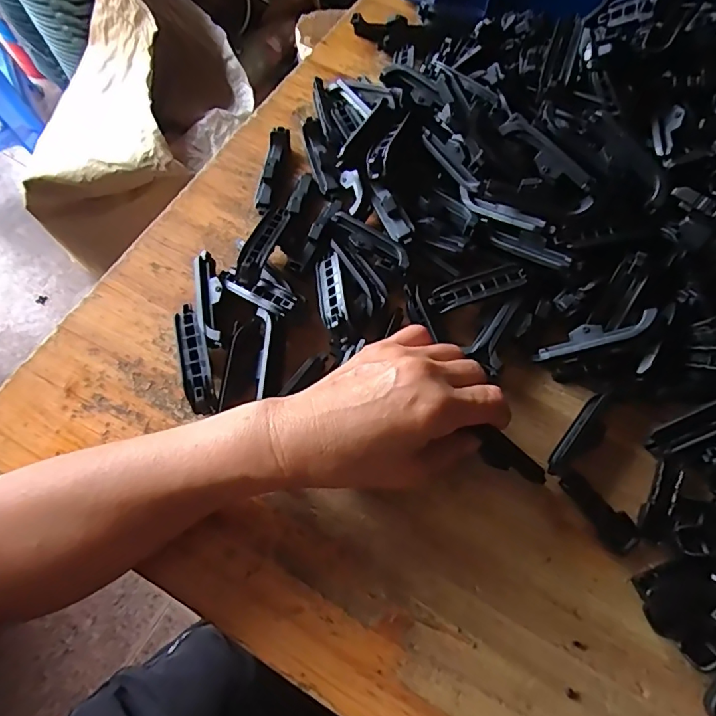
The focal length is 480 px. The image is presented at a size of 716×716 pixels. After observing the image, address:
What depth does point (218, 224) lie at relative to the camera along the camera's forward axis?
1.187 feet

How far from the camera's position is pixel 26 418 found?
0.978 ft

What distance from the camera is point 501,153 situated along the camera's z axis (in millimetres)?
316

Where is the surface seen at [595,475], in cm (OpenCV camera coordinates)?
(14.4, 7.1, 29.0)

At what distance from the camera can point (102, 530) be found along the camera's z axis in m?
0.23

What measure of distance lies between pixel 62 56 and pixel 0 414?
1086mm

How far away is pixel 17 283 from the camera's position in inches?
46.99

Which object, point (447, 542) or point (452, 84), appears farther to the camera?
point (452, 84)

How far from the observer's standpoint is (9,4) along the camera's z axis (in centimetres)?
112.9

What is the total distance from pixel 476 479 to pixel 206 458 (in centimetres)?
15.8

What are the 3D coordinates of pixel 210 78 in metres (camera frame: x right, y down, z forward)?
(-0.284, -0.541, 0.925)

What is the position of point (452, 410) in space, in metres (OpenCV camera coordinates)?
(0.045, 0.025, 0.228)

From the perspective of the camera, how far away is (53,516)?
0.23 meters

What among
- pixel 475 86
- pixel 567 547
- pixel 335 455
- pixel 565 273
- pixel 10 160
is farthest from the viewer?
pixel 10 160

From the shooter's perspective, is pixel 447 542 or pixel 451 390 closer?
pixel 451 390

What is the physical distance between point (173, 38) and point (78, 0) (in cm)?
21.8

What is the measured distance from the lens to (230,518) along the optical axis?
276 millimetres

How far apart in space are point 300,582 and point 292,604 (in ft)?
0.04

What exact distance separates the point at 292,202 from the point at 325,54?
7.41 inches

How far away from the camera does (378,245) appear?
13.11 inches

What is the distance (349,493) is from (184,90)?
944 mm

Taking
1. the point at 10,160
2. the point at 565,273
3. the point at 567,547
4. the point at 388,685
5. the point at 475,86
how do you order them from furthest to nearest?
the point at 10,160, the point at 475,86, the point at 565,273, the point at 567,547, the point at 388,685

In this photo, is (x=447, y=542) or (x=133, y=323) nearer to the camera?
(x=447, y=542)
